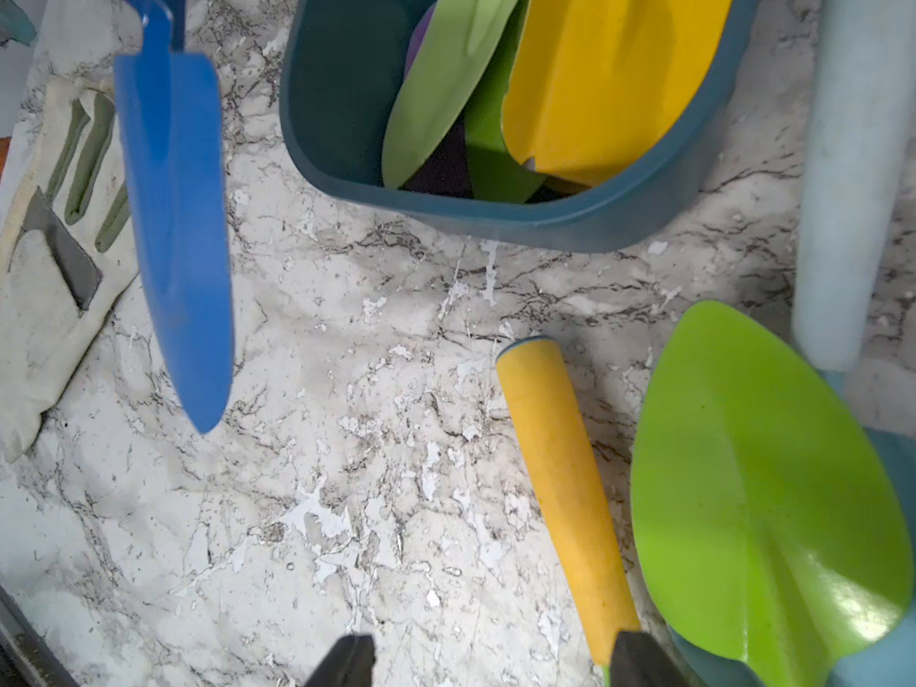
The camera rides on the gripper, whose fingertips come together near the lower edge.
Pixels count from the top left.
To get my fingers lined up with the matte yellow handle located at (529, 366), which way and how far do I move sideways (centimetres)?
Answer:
1.7 cm right
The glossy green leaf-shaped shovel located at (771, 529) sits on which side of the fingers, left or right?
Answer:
right
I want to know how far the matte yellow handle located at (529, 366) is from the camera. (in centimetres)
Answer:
18.4 cm
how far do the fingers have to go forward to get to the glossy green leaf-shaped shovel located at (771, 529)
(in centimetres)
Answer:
5.7 cm
